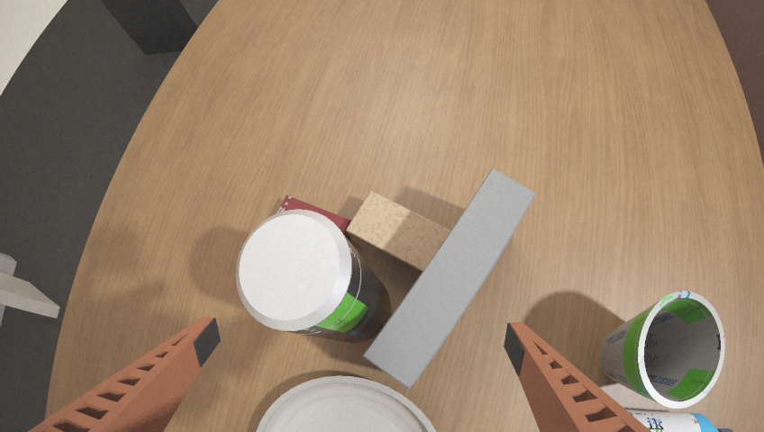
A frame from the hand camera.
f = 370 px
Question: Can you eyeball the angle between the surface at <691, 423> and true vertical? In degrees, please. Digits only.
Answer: 38

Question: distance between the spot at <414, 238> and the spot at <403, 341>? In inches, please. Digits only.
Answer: 3.4

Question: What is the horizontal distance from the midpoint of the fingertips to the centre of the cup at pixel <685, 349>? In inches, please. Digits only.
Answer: 6.6

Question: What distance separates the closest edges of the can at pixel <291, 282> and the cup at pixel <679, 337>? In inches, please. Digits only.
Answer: 5.8

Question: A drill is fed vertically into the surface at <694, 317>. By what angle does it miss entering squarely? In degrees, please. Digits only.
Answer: 82

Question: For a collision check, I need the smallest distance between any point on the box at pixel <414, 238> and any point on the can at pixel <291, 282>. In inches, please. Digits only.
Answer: 0.6

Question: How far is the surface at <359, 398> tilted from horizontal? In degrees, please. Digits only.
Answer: 22

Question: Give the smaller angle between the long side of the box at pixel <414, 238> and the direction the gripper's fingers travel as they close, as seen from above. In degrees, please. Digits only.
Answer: 31

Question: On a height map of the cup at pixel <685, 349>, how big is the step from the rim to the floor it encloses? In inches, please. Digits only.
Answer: 3.1

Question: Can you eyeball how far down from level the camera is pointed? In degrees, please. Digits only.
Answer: 67

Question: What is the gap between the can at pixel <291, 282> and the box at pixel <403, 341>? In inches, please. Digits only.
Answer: 0.4

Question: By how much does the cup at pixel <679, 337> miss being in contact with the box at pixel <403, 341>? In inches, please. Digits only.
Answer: 3.6

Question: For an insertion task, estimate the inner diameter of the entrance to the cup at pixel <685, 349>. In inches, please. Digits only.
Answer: 2.4

